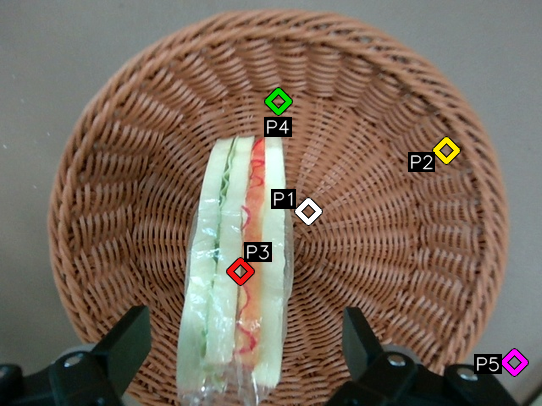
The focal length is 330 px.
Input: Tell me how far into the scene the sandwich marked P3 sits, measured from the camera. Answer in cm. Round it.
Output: 16 cm
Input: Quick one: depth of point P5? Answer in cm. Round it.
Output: 29 cm
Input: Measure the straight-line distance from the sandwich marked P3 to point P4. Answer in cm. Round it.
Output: 13 cm
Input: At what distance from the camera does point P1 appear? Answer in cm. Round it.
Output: 25 cm
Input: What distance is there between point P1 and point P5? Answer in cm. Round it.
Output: 23 cm
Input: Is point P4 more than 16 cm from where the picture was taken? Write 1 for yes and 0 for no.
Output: 1
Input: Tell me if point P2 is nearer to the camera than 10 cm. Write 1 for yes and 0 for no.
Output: 0
